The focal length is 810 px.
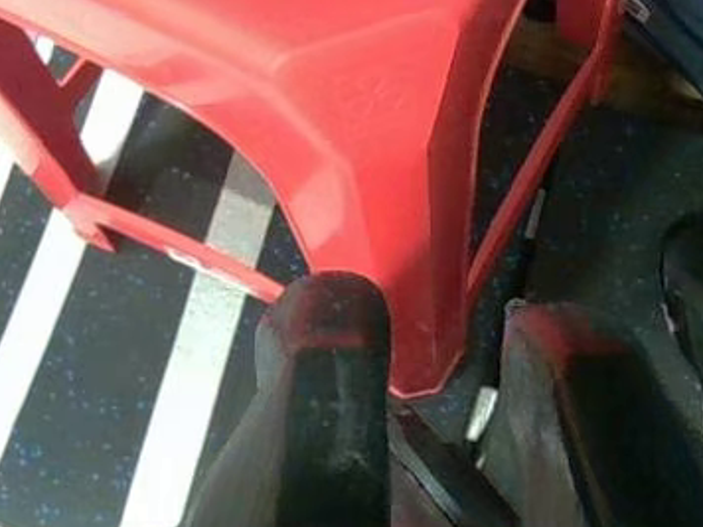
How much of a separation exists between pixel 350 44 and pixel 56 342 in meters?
0.54

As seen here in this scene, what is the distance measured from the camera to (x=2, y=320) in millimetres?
697

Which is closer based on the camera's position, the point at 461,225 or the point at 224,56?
the point at 224,56

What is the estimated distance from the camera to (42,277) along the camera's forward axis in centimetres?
69.7

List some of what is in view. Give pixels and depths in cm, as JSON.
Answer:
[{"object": "stool", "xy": [330, 22], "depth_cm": 23.0}]

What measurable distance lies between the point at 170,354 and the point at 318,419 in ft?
2.06

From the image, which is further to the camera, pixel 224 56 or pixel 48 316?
pixel 48 316

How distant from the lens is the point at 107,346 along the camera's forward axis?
26.75 inches

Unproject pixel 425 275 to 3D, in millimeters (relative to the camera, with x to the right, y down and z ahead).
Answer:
(36, 6, 379)

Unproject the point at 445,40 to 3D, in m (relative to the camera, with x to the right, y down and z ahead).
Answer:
(0.029, -0.068, 0.239)

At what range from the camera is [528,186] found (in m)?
0.56

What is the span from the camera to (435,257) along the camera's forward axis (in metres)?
0.37

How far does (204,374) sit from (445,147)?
0.44m

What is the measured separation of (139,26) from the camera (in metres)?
0.25

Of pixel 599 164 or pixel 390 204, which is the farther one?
pixel 599 164

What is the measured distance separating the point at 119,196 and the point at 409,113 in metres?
0.48

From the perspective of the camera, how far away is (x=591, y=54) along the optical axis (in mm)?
576

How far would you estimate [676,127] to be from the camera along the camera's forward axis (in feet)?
2.24
